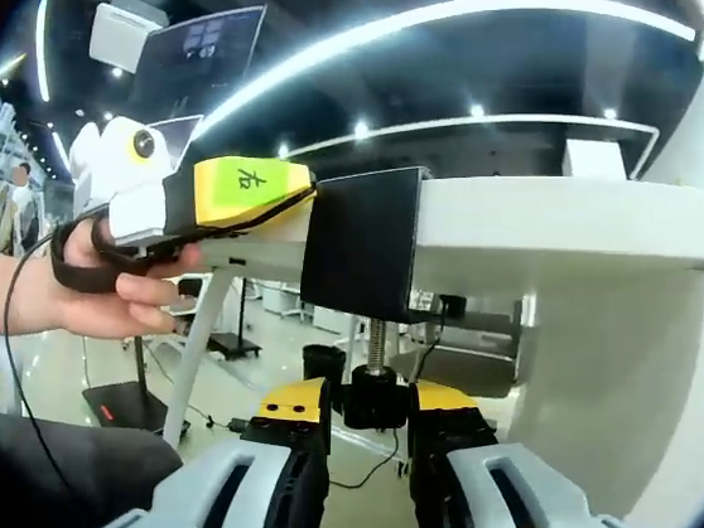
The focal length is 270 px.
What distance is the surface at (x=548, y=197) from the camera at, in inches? I'd say 2.4 in.
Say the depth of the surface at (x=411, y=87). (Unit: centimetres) Maybe 250.8 cm.
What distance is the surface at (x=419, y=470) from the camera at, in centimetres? Close to 5.8 cm.
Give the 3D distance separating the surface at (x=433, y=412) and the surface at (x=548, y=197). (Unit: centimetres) Just about 7.9 cm.
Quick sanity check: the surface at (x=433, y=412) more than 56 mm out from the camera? yes
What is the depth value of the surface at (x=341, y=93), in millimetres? Somewhere near 2812 mm.
